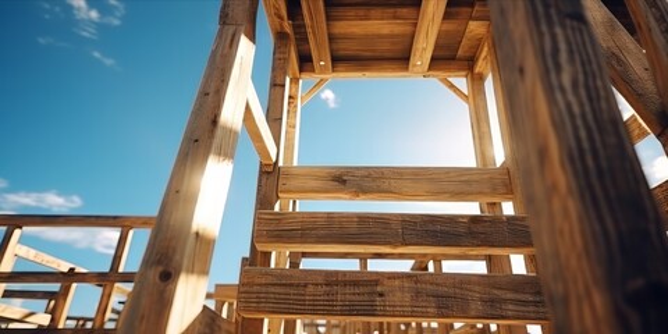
The wooden plank seen at (x=390, y=295): how long? I need it in feet. Roughly is fine. 4
Depth reading at the wooden support post seen at (x=113, y=269)? I need it in feet. Roughly is fine. 12
